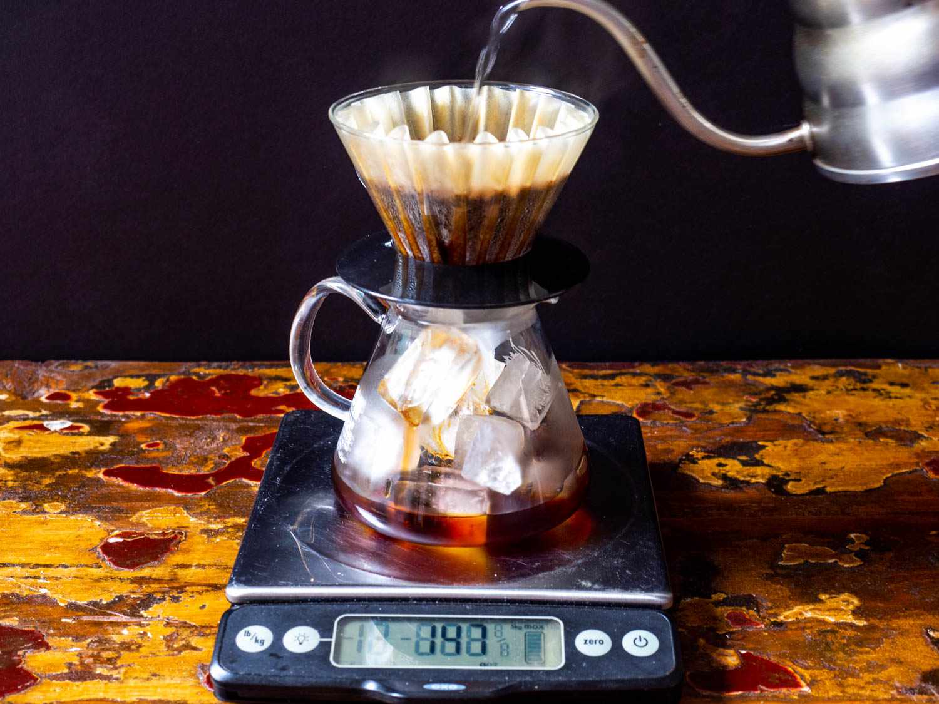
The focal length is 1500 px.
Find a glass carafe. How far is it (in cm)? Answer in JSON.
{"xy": [451, 412], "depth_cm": 61.0}
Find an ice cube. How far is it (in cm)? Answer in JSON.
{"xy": [375, 433], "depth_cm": 62.6}
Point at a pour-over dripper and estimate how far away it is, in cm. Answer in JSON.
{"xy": [463, 163], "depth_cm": 56.3}
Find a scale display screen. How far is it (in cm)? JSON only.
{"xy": [448, 642], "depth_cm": 58.0}
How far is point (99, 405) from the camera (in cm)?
80.6
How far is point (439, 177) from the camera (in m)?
0.569
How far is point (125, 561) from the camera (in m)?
0.660
